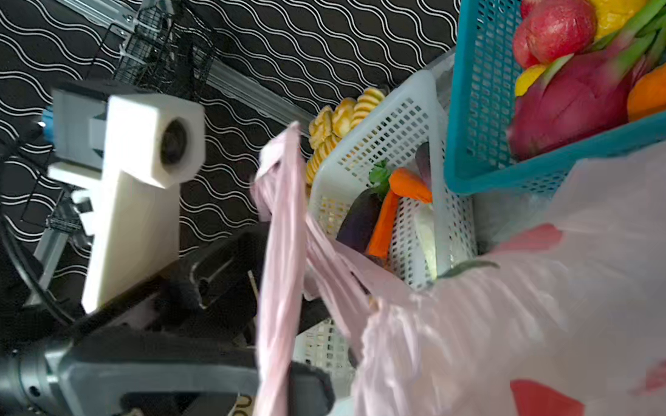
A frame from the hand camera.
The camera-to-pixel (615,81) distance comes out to 0.294 m.
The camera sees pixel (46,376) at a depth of 0.175 m.
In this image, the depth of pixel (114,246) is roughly 0.175 m.
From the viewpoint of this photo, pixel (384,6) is 0.646 m away.
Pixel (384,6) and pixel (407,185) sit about 0.288 m from each other.
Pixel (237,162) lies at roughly 0.871 m from the camera.
